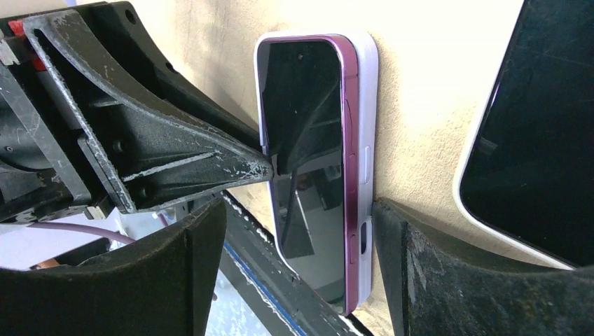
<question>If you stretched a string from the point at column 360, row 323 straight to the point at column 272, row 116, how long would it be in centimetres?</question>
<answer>Roughly 14.3 centimetres.</answer>
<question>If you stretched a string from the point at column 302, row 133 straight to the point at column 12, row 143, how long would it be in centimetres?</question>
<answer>Roughly 14.4 centimetres.</answer>
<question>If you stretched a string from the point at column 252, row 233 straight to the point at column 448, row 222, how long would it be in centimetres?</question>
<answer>Roughly 17.2 centimetres.</answer>
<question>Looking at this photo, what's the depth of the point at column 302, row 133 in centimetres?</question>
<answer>Roughly 14.8 centimetres.</answer>
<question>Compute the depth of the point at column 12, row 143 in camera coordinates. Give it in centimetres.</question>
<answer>I'd say 14.9 centimetres.</answer>
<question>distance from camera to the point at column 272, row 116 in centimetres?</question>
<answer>The depth is 16.4 centimetres.</answer>
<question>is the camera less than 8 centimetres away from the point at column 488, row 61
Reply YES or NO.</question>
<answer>NO</answer>
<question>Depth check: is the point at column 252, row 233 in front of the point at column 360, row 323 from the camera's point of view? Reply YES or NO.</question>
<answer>NO</answer>
